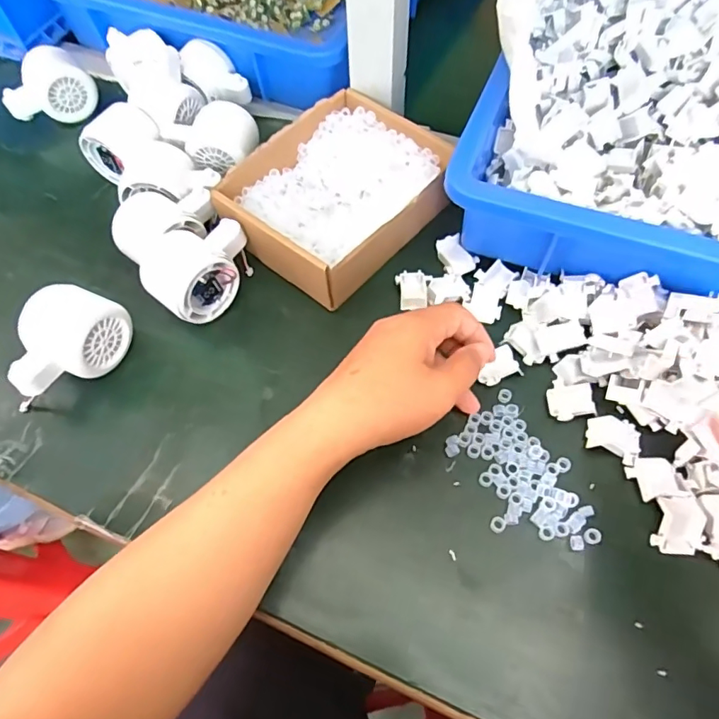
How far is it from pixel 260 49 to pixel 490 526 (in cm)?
47.9

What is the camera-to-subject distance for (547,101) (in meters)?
0.430

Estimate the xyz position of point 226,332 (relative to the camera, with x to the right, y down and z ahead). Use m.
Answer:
(-0.107, -0.022, 0.413)

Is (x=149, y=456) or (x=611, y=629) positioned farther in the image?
(x=149, y=456)

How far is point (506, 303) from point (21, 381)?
35.0cm

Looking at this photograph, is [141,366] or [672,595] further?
[141,366]

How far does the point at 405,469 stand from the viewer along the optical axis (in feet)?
1.143

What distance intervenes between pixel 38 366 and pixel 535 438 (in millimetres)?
342

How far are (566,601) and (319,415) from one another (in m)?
0.185

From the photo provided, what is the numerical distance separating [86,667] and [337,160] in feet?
1.342

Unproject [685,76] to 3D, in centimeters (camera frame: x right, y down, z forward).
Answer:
(25.2, -21.9, 39.7)

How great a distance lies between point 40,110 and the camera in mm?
536

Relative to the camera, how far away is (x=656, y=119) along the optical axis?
0.407 metres

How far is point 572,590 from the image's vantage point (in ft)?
1.012

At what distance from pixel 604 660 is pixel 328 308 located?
29.2cm

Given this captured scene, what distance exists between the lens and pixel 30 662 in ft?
0.833

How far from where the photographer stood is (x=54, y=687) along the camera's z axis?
0.244m

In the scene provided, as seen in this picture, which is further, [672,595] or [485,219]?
[485,219]

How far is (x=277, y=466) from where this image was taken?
281 millimetres

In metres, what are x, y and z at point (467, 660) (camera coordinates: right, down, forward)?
(0.061, 0.171, 0.292)

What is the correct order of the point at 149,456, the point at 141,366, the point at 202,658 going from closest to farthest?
the point at 202,658 < the point at 149,456 < the point at 141,366

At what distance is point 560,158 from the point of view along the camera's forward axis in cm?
41.6

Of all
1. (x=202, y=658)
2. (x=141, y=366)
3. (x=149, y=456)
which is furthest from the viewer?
(x=141, y=366)
